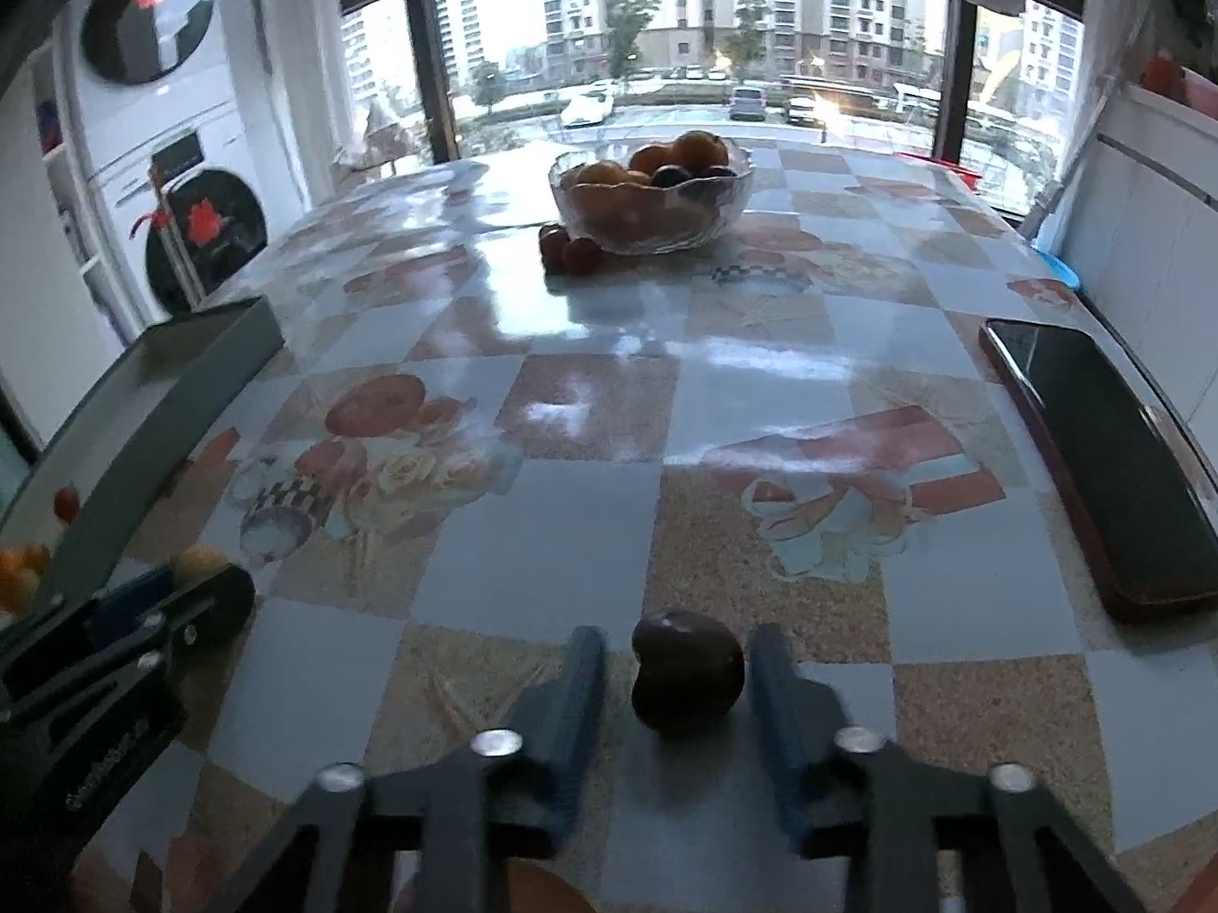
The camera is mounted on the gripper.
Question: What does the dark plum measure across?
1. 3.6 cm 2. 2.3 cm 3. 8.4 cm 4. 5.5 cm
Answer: 2. 2.3 cm

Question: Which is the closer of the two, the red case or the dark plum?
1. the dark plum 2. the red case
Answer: 1. the dark plum

